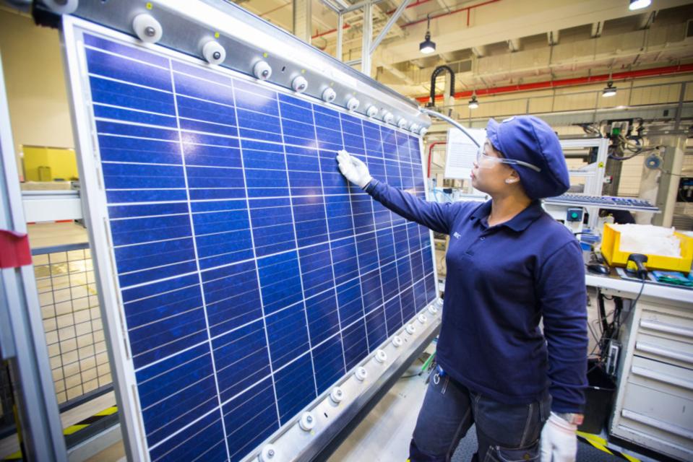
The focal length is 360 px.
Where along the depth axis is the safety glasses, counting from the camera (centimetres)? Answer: It's about 90.0 centimeters away.
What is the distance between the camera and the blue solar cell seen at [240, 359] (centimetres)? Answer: Estimated at 83.4 centimeters.
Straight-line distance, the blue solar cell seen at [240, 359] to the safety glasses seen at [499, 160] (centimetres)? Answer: Looks like 79.1 centimeters.
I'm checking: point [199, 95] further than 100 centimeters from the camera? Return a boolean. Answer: false
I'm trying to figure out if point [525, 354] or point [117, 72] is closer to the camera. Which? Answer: Point [117, 72] is closer.
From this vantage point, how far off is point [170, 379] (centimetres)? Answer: That's 71.6 centimeters.
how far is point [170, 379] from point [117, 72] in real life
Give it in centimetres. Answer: Just about 60.7 centimeters.
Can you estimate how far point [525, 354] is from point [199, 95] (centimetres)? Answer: About 99.3 centimeters, straight-line.
